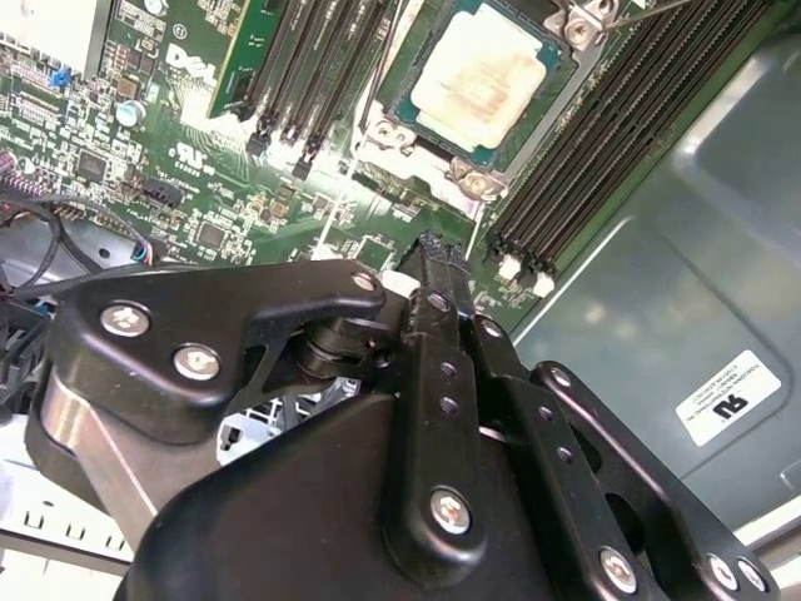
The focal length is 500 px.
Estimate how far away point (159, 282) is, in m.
0.080
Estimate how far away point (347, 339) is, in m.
0.110
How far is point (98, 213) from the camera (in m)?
0.234
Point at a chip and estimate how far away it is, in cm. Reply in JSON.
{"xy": [90, 168], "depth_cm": 22.1}
